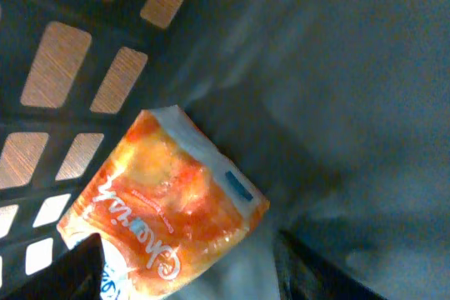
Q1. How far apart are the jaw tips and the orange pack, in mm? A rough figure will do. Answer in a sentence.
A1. From the end effector fingertips to the orange pack it is 20 millimetres.

